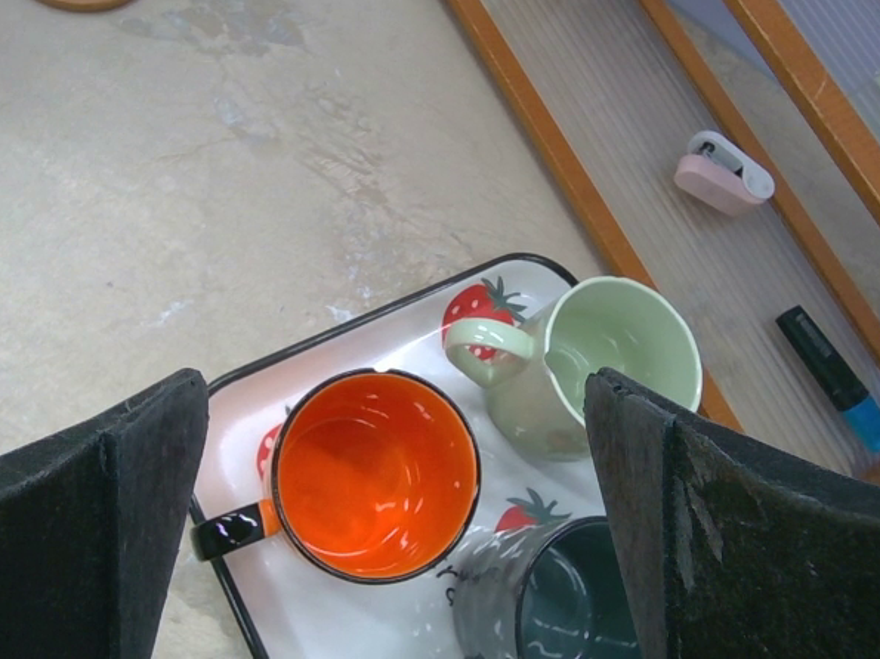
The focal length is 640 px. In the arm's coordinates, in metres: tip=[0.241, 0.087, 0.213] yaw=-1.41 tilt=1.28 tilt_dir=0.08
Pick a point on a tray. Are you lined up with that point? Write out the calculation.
Tray: at (309, 615)
Spot straight below the gripper: (299, 480)
Gap right in the image ≈ 0.010 m
Gap up in the image ≈ -0.064 m
Image right, in the arm's axes = (cos(yaw), sin(yaw)) = (cos(-1.41), sin(-1.41)) = (0.160, -0.987)
Image up, in the arm's axes = (-sin(yaw), cos(yaw)) = (0.987, 0.160)
Move = gap right × image right + gap up × image up = 0.010 × (0.160, -0.987) + (-0.064) × (0.987, 0.160) = (-0.062, -0.020) m
Target = tip + move = (0.241, 0.087) + (-0.062, -0.020) = (0.179, 0.067) m
Distance to move = √((-0.062)² + (-0.020)²) = 0.065 m
Lined up (within 0.02 m)? 0.065 ≥ 0.02, so no
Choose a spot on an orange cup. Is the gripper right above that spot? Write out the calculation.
Orange cup: at (374, 473)
Spot straight below the gripper: (299, 480)
Gap right in the image ≈ 0.039 m
Gap up in the image ≈ 0.005 m
Image right, in the arm's axes = (cos(yaw), sin(yaw)) = (cos(-1.41), sin(-1.41)) = (0.160, -0.987)
Image up, in the arm's axes = (-sin(yaw), cos(yaw)) = (0.987, 0.160)
Move = gap right × image right + gap up × image up = 0.039 × (0.160, -0.987) + 0.005 × (0.987, 0.160) = (0.011, -0.038) m
Target = tip + move = (0.241, 0.087) + (0.011, -0.038) = (0.252, 0.049) m
Distance to move = √(0.011² + (-0.038)²) = 0.040 m
Lined up (within 0.02 m)? 0.040 ≥ 0.02, so no
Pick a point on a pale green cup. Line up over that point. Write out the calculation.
Pale green cup: at (610, 325)
Spot straight below the gripper: (299, 480)
Gap right in the image ≈ 0.159 m
Gap up in the image ≈ 0.083 m
Image right, in the arm's axes = (cos(yaw), sin(yaw)) = (cos(-1.41), sin(-1.41)) = (0.160, -0.987)
Image up, in the arm's axes = (-sin(yaw), cos(yaw)) = (0.987, 0.160)
Move = gap right × image right + gap up × image up = 0.159 × (0.160, -0.987) + 0.083 × (0.987, 0.160) = (0.107, -0.144) m
Target = tip + move = (0.241, 0.087) + (0.107, -0.144) = (0.348, -0.057) m
Distance to move = √(0.107² + (-0.144)²) = 0.179 m
Already lined up (within 0.02 m)? 0.179 ≥ 0.02, so no
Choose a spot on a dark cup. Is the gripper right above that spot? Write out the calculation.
Dark cup: at (571, 593)
Spot straight below the gripper: (299, 480)
Gap right in the image ≈ 0.150 m
Gap up in the image ≈ -0.055 m
Image right, in the arm's axes = (cos(yaw), sin(yaw)) = (cos(-1.41), sin(-1.41)) = (0.160, -0.987)
Image up, in the arm's axes = (-sin(yaw), cos(yaw)) = (0.987, 0.160)
Move = gap right × image right + gap up × image up = 0.150 × (0.160, -0.987) + (-0.055) × (0.987, 0.160) = (-0.030, -0.157) m
Target = tip + move = (0.241, 0.087) + (-0.030, -0.157) = (0.211, -0.070) m
Distance to move = √((-0.030)² + (-0.157)²) = 0.160 m
Lined up (within 0.02 m)? 0.160 ≥ 0.02, so no
